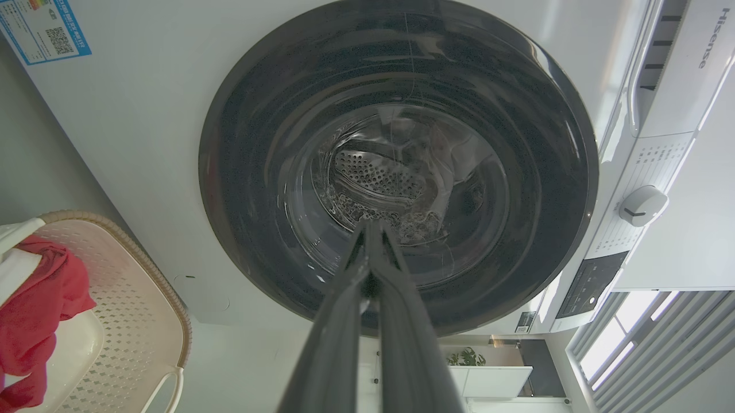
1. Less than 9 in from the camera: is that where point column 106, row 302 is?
No.
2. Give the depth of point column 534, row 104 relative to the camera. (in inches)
The depth is 10.8 in.
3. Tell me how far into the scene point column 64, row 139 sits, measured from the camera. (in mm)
Close to 374 mm.
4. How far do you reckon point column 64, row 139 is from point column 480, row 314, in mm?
Roughly 669 mm.
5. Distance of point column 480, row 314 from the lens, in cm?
Roughly 43.7 cm.
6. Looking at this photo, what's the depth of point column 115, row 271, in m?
About 0.386 m from the camera.
